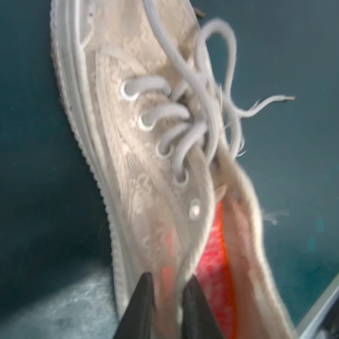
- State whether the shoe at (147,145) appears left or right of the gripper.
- Left
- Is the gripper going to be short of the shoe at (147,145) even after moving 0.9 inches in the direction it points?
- Yes
